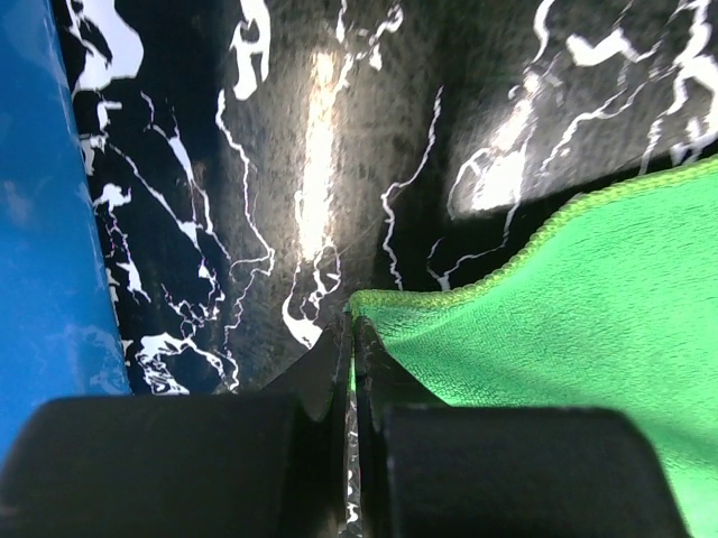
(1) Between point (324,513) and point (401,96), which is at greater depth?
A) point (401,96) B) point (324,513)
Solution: A)
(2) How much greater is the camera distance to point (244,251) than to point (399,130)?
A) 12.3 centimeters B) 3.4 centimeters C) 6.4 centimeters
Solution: B)
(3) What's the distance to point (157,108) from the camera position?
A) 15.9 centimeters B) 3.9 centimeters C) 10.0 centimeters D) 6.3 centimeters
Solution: A)
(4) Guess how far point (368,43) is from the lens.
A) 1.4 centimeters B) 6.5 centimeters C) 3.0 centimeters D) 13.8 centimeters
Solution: D)
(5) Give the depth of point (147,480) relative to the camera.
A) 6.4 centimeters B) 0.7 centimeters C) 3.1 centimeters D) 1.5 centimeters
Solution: C)
